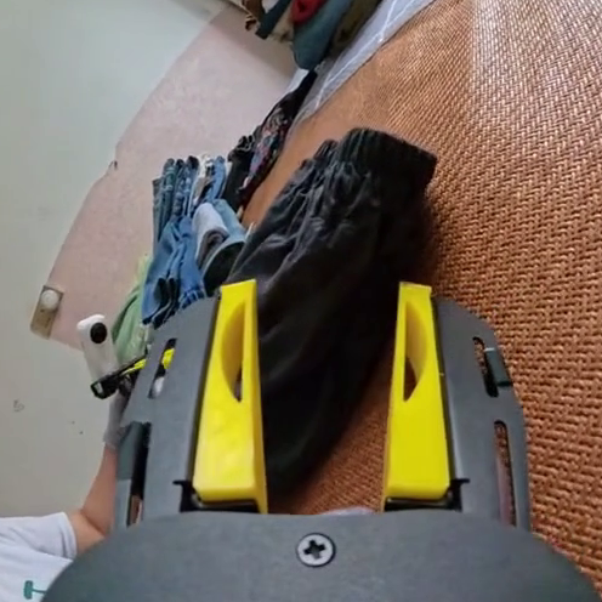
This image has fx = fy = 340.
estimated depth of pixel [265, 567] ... 44 mm.
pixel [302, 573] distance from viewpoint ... 43 mm.
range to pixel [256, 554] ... 46 mm.
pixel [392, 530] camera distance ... 46 mm.
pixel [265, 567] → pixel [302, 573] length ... 6 mm.
